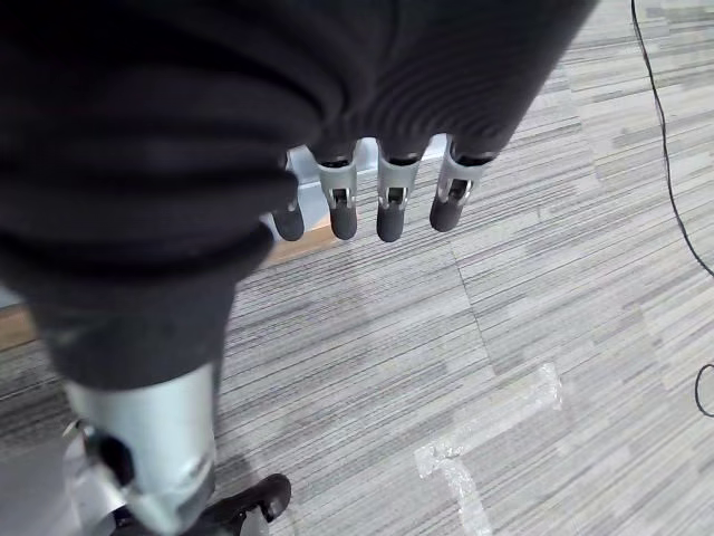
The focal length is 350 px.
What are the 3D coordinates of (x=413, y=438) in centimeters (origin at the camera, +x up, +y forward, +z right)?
(-30.7, 71.1, 15.0)

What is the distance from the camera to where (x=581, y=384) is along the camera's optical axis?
0.828 meters

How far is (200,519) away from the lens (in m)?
0.543

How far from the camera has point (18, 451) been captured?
1.583ft

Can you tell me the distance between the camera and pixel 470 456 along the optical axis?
0.741 m

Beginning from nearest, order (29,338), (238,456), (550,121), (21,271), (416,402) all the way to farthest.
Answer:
(21,271), (29,338), (238,456), (416,402), (550,121)

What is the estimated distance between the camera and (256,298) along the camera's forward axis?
64.9 centimetres

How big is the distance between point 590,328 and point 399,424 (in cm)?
52.6

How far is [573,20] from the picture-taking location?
54mm

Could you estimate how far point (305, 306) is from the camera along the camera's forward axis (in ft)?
2.204

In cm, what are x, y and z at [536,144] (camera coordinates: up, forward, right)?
(33.1, 83.8, 46.6)

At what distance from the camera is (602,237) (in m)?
0.871

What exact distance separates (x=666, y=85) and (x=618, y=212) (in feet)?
1.454

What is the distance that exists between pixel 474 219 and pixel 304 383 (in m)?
0.506

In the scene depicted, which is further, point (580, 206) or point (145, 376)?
point (580, 206)

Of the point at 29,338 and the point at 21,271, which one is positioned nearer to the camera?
the point at 21,271

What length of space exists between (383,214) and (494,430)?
738mm

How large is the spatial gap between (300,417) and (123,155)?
2.186ft

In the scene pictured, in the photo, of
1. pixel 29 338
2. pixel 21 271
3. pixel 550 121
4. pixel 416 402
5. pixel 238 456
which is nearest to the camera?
pixel 21 271

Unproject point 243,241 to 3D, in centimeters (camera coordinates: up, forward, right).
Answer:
(0.8, 6.4, -1.7)

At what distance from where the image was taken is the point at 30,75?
3.9cm

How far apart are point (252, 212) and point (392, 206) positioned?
0.437ft

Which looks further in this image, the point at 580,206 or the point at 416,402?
the point at 580,206
